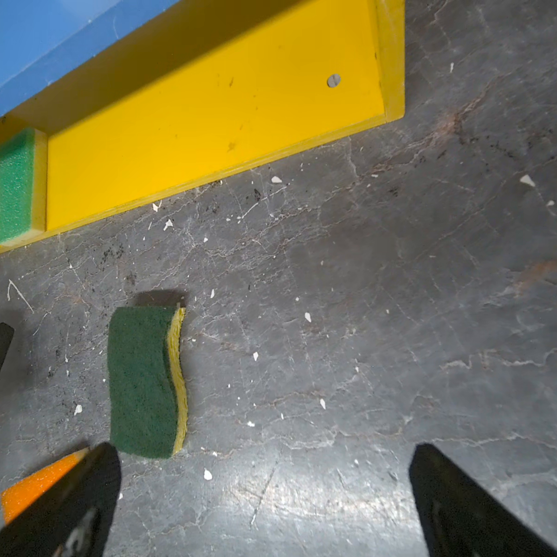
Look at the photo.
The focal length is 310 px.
1. After flipping this image so left swaps with right, is the bright green sponge located at (12, 186) on the left or right?
right
2. To move the bright green sponge located at (12, 186) toward the middle of the image, do I slide it left or right?
right
